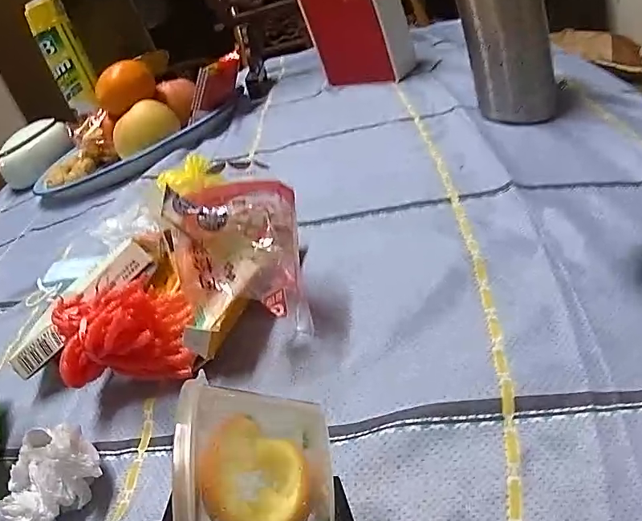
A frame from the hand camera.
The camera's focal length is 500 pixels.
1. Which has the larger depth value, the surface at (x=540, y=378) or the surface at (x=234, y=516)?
surface at (x=540, y=378)
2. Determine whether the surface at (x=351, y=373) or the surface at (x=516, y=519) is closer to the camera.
surface at (x=516, y=519)
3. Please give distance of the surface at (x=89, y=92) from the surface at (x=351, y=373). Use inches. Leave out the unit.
28.8
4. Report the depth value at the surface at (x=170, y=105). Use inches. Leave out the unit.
22.2
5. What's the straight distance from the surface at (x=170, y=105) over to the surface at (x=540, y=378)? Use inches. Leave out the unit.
20.7
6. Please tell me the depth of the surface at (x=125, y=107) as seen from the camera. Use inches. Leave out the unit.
21.5
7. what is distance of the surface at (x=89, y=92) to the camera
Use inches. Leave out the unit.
28.6
